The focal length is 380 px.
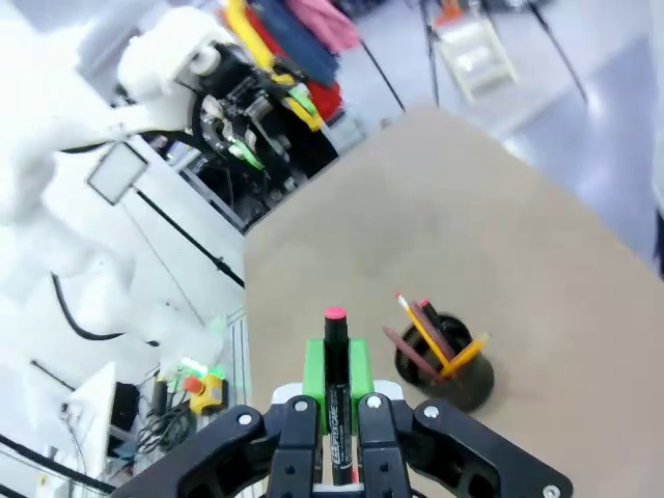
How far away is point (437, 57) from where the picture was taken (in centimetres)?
285.2

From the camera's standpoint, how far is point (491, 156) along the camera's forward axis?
2.040 ft

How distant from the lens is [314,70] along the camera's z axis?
1.718 m

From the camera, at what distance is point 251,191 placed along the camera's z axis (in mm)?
3585

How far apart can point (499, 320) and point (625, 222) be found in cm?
137.3

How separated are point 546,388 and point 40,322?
7.242ft

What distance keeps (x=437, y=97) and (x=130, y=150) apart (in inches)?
93.72

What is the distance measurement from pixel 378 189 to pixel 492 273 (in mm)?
346

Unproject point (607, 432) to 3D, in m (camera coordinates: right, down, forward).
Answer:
(0.279, 0.175, 0.280)

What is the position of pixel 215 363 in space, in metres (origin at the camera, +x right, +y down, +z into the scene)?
(-0.308, 0.273, 0.932)

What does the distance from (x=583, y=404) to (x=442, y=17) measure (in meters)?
4.832

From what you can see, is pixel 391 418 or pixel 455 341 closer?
pixel 391 418

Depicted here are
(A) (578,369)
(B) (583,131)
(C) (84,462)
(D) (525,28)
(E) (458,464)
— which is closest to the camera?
(E) (458,464)

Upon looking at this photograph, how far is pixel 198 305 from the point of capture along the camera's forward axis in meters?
1.943

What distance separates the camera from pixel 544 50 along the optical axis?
7.618 feet

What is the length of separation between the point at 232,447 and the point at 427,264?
51.1cm

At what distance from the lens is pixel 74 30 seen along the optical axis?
315.1cm

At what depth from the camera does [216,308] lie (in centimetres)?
208.5

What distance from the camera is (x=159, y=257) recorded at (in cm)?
175.3

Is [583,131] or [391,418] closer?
[391,418]

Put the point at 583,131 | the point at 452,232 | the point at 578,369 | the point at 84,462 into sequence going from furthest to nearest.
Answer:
1. the point at 583,131
2. the point at 84,462
3. the point at 452,232
4. the point at 578,369

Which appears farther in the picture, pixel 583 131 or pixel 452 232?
pixel 583 131

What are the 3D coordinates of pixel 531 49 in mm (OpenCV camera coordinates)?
(1623, -1714, 2431)
